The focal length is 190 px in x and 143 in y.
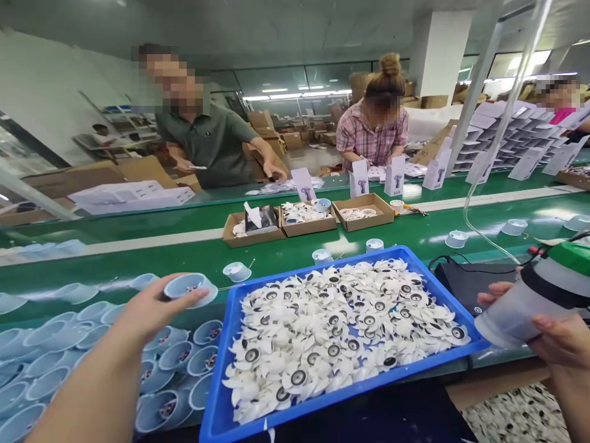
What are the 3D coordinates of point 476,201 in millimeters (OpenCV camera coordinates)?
(782, -118, 666)

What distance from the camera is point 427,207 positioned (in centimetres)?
68.6

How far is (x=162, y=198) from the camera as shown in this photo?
1.319 meters

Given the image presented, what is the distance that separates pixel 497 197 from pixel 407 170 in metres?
0.543

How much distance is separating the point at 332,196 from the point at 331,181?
5.25 inches

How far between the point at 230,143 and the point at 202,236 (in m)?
0.837

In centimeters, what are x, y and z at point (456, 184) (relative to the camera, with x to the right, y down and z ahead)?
(92.1, -28.7, 91.5)

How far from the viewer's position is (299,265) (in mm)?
661

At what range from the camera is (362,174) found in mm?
811

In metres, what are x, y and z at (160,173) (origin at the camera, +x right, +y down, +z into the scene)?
(-1.204, -0.600, 2.297)

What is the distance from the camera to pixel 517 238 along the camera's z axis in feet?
1.545

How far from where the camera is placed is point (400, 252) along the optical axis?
1.502 ft

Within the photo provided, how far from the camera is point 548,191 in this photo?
24.13 inches

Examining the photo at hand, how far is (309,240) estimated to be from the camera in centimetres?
73.7

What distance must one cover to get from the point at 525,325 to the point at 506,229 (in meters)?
0.590

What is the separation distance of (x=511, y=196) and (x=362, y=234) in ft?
2.450

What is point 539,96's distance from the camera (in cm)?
89.0
